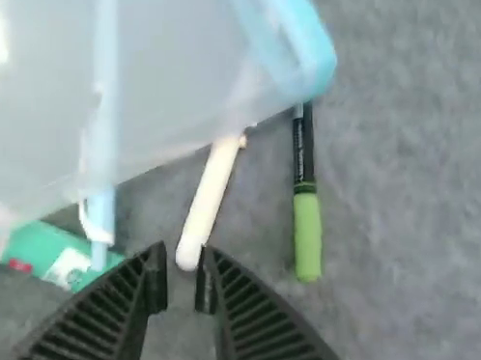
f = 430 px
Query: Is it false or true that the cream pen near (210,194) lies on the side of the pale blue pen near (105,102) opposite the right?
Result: False.
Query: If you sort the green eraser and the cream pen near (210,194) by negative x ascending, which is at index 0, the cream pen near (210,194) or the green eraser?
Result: The cream pen.
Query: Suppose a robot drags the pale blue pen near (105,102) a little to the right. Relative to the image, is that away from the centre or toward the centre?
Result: Toward the centre.
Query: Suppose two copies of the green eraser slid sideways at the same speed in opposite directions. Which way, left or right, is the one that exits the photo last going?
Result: Right.
